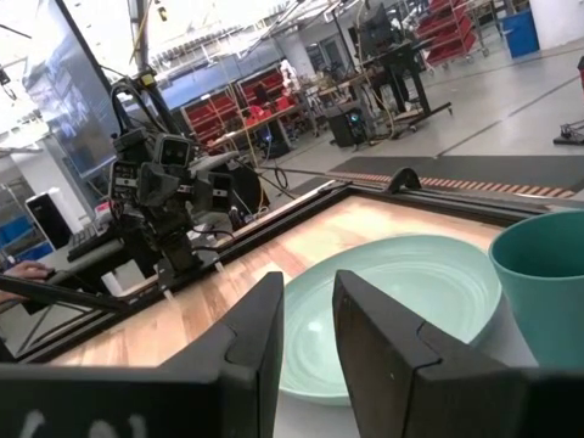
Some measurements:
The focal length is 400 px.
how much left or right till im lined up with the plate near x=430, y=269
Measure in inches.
Maybe 6.4 in to the right.

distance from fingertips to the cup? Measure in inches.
9.6 in from the fingertips.

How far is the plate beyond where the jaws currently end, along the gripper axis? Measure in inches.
That'd be 11.4 in.

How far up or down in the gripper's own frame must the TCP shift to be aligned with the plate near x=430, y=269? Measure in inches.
Move 5.7 in down.

